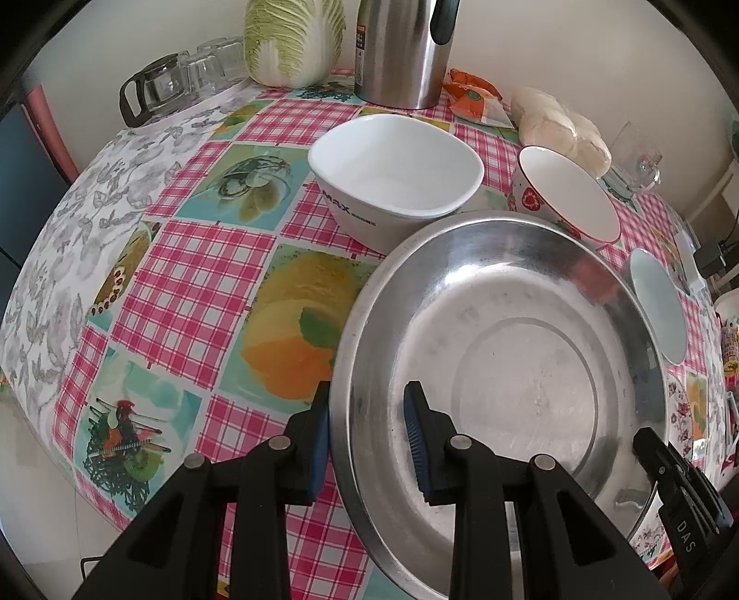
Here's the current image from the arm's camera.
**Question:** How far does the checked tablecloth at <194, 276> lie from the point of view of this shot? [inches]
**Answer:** Estimated at 7.5 inches.

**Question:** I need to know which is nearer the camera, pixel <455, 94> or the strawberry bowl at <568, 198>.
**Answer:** The strawberry bowl at <568, 198> is closest.

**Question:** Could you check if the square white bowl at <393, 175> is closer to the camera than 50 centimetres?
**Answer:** yes

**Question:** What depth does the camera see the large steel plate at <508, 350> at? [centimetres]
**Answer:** The depth is 15.3 centimetres.

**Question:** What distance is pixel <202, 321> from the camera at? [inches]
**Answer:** I'd say 7.0 inches.

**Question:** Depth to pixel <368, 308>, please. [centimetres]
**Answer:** Roughly 11.9 centimetres.

